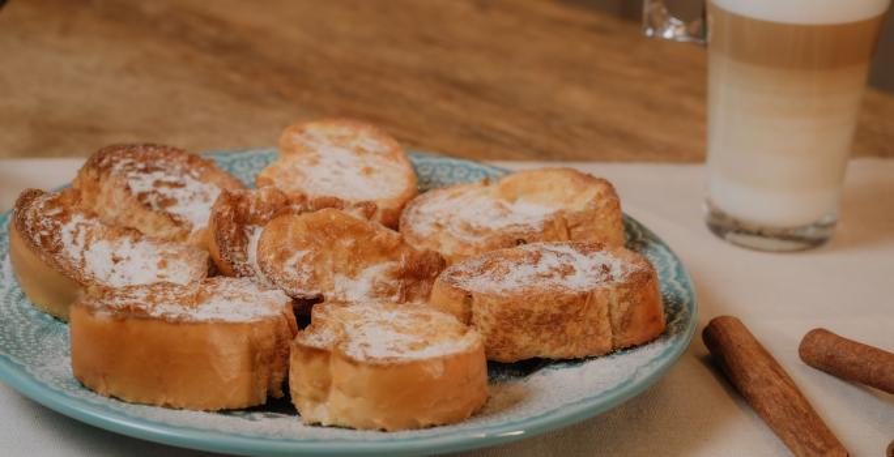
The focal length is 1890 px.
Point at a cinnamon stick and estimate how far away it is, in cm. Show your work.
Position in the image: (848, 359)
Endpoints: (801, 341), (893, 376)
Size in the image = sqrt((893 - 801)**2 + (376 - 341)**2) = 98 px
Real size ~ 3.5 cm
Distance from the camera = focal length * real size / size in the image = 1890 * 3.5 / 98 = 67.5 cm
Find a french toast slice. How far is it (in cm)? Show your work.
Position in the image: (554, 300)
Endpoints: (431, 298), (662, 306)
Size in the image = sqrt((662 - 431)**2 + (306 - 298)**2) = 231 px
Real size ~ 7.8 cm
Distance from the camera = focal length * real size / size in the image = 1890 * 7.8 / 231 = 63.8 cm
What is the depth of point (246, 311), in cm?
61.7
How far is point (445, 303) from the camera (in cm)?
64.2
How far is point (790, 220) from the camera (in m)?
0.80
